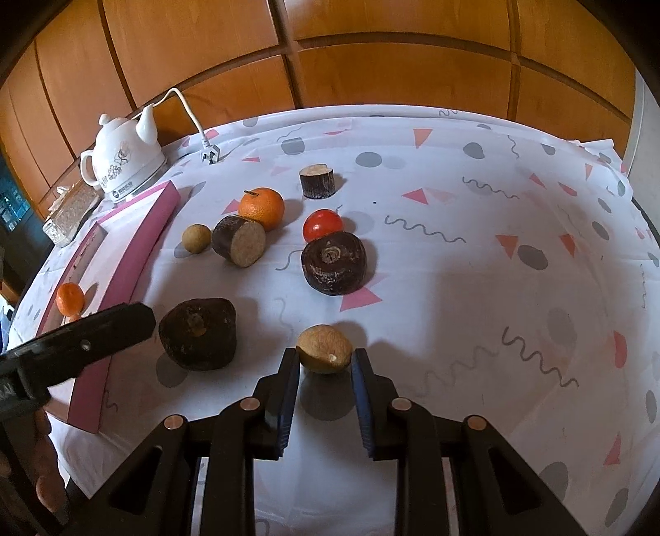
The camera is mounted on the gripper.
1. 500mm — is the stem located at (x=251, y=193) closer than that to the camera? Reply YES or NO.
YES
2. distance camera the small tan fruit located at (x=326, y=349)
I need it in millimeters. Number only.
121
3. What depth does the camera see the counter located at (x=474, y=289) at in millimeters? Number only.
149
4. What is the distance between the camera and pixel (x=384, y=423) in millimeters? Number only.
71
